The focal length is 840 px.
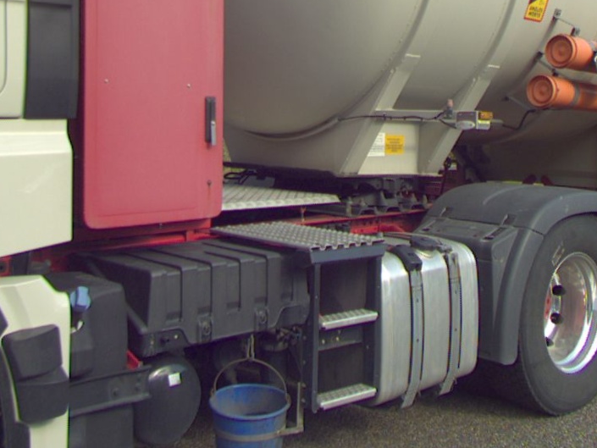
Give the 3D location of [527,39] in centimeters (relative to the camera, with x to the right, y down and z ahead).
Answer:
(124, -96, 448)

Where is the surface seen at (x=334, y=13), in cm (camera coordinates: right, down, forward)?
(17, -93, 378)

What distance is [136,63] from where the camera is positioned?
2.91 metres

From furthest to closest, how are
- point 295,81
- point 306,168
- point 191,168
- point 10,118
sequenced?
point 306,168 > point 295,81 > point 191,168 > point 10,118

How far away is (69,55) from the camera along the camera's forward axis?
116 inches

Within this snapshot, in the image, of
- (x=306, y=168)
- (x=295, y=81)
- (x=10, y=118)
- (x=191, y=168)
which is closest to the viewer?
(x=10, y=118)

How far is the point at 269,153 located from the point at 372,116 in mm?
822

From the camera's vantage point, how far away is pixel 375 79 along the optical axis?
4.04 meters

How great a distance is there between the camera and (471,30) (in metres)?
4.16

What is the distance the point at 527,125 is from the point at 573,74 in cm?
49

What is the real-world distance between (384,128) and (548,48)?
994 millimetres

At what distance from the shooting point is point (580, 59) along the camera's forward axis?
435 centimetres

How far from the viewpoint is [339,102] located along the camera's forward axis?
412cm

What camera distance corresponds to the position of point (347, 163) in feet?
14.1

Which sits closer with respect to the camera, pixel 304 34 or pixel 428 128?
pixel 304 34

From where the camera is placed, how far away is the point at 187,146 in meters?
3.08

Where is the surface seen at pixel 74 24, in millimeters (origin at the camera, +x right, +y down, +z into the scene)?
(-805, -689, 2944)

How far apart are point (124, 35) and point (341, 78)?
1372 mm

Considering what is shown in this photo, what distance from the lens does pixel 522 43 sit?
4492 millimetres

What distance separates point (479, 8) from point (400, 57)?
49 centimetres

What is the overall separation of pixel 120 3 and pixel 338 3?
50.0 inches

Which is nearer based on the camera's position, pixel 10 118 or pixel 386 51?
pixel 10 118

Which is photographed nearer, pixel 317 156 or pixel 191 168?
pixel 191 168
